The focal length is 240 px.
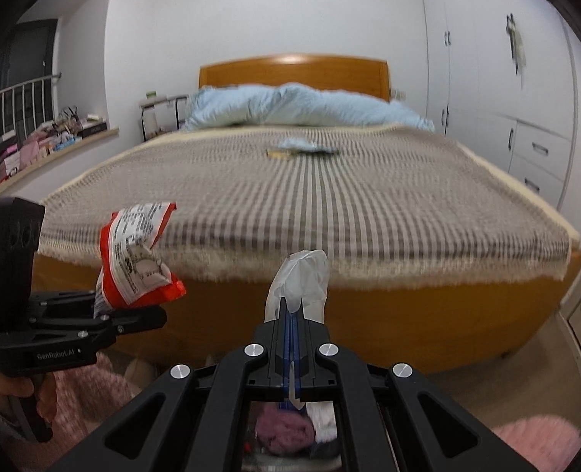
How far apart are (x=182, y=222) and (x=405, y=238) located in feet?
0.863

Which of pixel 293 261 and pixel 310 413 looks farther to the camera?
pixel 310 413

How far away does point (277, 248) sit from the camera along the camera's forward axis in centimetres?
25.1

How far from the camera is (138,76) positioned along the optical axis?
4.973 ft

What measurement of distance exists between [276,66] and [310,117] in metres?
1.253

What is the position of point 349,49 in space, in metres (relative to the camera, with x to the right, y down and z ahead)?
(0.536, -1.725, 1.628)

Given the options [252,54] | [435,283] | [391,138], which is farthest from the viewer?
[252,54]

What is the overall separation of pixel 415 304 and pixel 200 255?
10.97 inches

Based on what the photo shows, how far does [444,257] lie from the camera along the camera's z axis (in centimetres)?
23.5

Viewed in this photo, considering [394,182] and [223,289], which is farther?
[394,182]

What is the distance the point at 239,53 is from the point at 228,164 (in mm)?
2045

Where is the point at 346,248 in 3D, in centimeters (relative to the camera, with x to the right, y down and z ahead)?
(6.0, 1.3, 24.8)

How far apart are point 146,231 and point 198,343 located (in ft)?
0.950

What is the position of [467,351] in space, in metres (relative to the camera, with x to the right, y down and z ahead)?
(0.388, 0.249, 0.363)

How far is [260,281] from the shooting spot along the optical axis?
263 millimetres

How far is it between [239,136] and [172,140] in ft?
1.581

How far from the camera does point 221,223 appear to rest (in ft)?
0.855

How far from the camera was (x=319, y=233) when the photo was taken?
25.3 cm

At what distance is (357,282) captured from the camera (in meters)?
0.248

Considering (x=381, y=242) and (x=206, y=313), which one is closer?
(x=381, y=242)

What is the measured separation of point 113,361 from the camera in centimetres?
47.4

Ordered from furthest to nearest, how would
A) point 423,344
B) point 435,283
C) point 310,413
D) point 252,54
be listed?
1. point 252,54
2. point 423,344
3. point 310,413
4. point 435,283

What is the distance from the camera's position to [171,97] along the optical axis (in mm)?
1915
